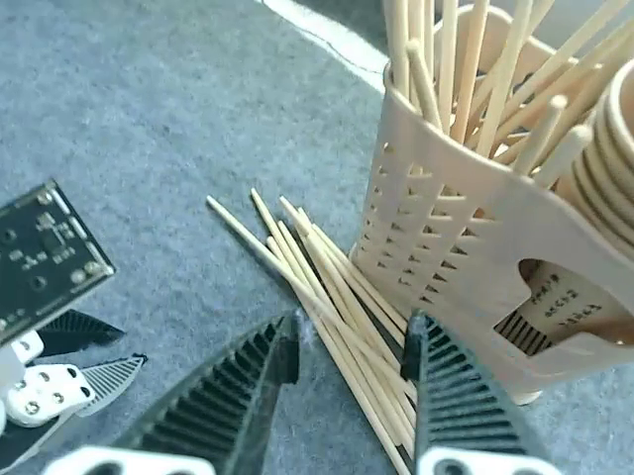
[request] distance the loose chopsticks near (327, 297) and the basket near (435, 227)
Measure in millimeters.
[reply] 108 millimetres
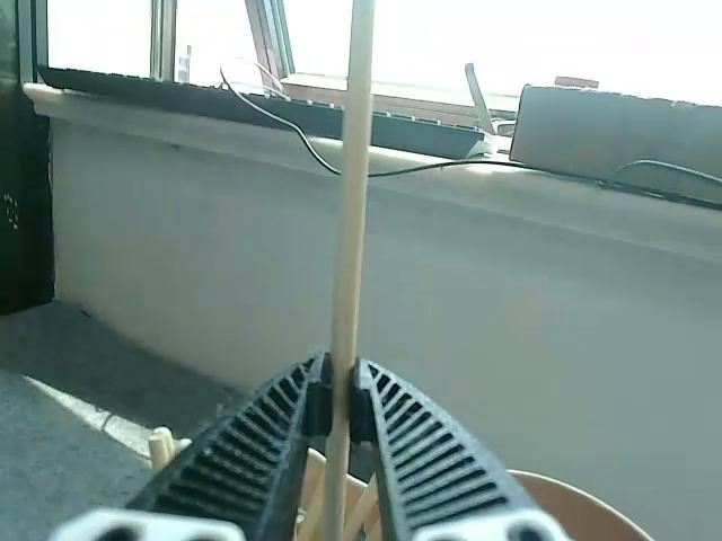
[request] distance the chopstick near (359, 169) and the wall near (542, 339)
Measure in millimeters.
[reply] 320 millimetres
